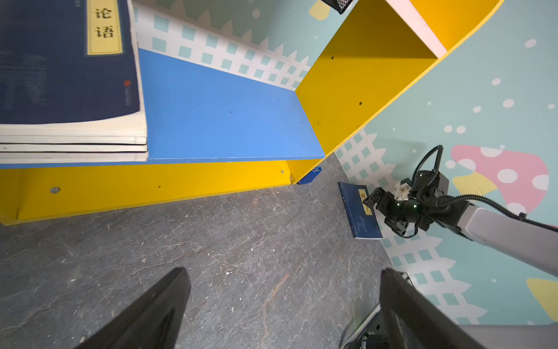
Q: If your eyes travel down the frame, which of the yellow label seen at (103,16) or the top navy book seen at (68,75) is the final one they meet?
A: the top navy book
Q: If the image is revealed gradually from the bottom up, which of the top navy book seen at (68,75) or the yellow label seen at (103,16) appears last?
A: the yellow label
